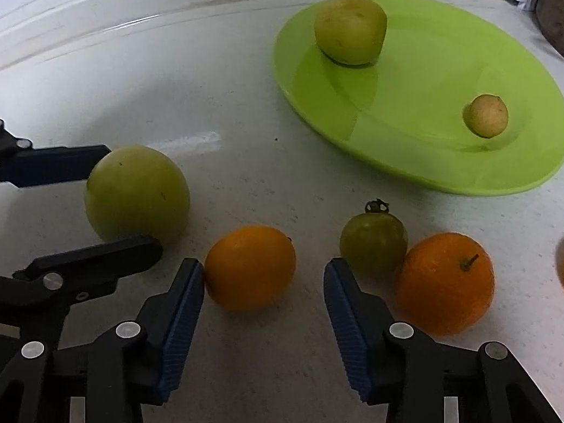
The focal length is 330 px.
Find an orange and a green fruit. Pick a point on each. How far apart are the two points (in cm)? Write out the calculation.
Orange: at (251, 264), depth: about 11.6 cm
Green fruit: at (137, 191), depth: about 12.9 cm
Gap in the image plane: about 5.4 cm
Depth gap = 12.9 - 11.6 = 1.3 cm
Total distance = sqrt(gap in the image plane^2 + depth gap^2) = sqrt(5.4^2 + 1.3^2) = 5.6 cm
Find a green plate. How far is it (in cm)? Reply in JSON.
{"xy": [393, 113], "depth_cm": 19.1}
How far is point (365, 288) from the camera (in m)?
0.13
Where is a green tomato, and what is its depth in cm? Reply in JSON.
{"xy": [374, 235], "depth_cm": 12.5}
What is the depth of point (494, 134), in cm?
16.3
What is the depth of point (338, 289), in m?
0.10
